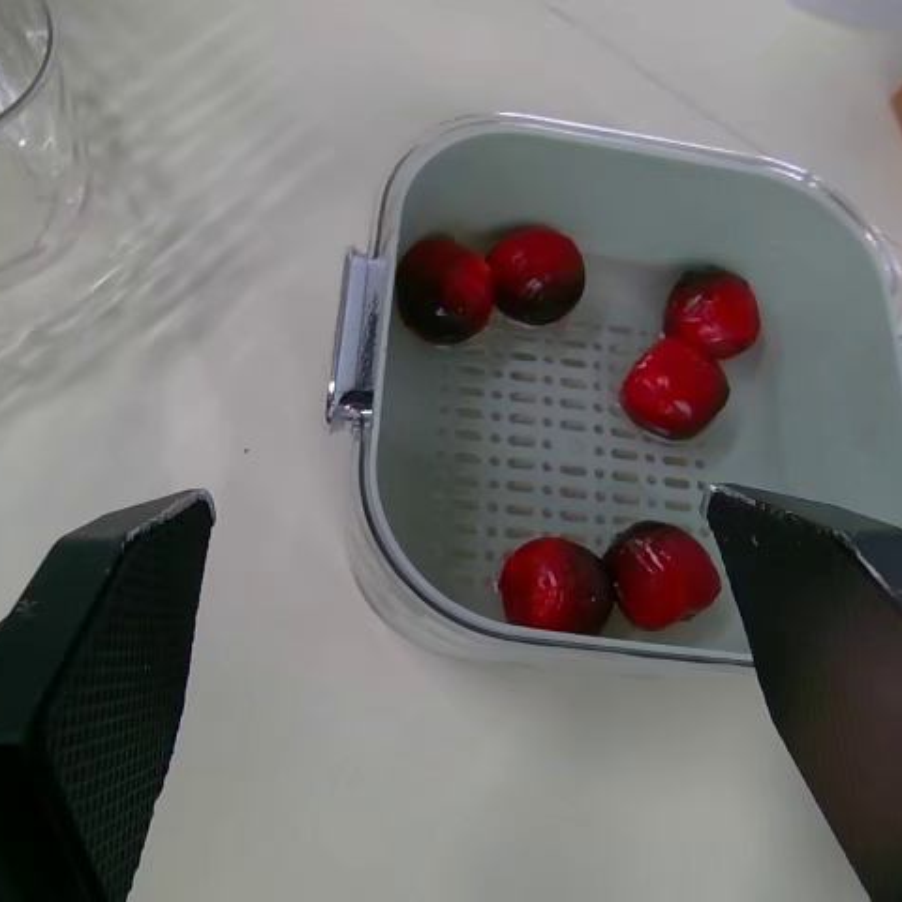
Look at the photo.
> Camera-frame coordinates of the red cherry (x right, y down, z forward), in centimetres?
7.5, 3.4, 20.6
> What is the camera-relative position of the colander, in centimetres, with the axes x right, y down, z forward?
3.3, -0.4, 24.0
